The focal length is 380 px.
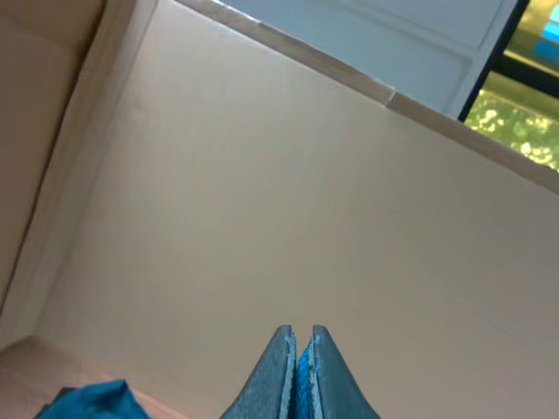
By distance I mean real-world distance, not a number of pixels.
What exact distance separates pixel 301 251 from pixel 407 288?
0.212 m

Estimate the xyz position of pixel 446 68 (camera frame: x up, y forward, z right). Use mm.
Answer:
(865, 2232, 1020)

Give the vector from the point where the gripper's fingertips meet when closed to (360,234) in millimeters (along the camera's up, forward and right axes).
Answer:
(-13, 610, 147)

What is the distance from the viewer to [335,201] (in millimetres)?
707

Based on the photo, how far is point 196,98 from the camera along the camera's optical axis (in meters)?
0.739

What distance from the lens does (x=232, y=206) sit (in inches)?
29.65

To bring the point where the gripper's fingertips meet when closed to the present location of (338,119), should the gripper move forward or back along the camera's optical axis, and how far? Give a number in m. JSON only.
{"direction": "forward", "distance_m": 0.590}

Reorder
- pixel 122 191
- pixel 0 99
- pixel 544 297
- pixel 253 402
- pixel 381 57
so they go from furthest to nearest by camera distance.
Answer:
1. pixel 381 57
2. pixel 122 191
3. pixel 544 297
4. pixel 0 99
5. pixel 253 402

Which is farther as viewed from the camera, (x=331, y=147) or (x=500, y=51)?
(x=500, y=51)

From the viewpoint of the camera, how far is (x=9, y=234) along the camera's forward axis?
711 millimetres

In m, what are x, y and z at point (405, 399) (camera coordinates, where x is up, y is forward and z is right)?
(-0.378, 0.730, 0.251)

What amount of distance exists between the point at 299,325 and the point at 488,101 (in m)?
2.396

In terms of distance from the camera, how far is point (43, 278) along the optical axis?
0.841 m

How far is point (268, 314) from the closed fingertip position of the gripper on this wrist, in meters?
0.698

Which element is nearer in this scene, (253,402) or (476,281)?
(253,402)

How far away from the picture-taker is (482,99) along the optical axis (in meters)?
2.467

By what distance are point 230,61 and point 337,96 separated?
8.37 inches

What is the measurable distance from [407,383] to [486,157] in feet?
1.499

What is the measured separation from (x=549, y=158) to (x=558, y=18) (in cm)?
89.4

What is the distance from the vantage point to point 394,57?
7.492ft

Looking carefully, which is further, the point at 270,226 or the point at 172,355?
the point at 172,355

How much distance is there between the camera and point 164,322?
0.825 m

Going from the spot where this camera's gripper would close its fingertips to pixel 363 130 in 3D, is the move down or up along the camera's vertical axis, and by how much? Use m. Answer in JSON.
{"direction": "up", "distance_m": 0.177}

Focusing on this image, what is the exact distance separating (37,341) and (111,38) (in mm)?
682

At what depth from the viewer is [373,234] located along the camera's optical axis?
70.0 centimetres

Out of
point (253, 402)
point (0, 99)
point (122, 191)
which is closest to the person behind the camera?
point (253, 402)

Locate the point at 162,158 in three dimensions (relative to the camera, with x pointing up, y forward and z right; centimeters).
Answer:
(10.1, 77.1, -23.2)
